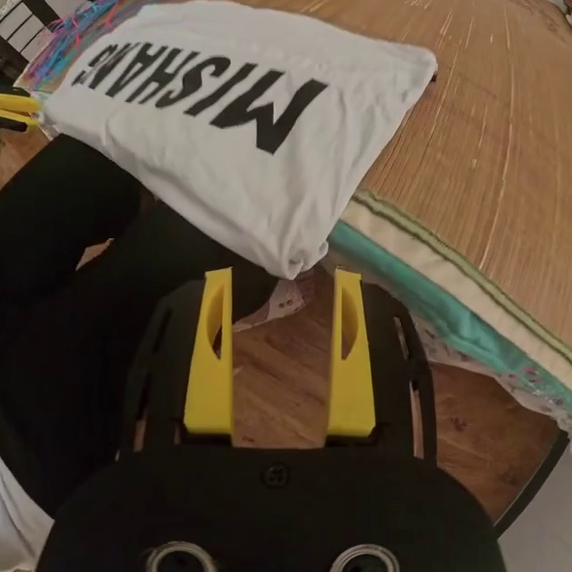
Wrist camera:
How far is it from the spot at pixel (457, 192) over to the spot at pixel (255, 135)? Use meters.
about 0.194 meters
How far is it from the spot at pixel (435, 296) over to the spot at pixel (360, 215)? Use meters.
about 0.100 meters
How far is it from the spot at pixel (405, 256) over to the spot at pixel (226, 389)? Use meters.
about 0.189 meters
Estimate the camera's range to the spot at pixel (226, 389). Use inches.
about 2.7 inches
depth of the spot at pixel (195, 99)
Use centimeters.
about 18.3 centimeters
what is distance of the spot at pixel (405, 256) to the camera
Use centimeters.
about 20.5 centimeters
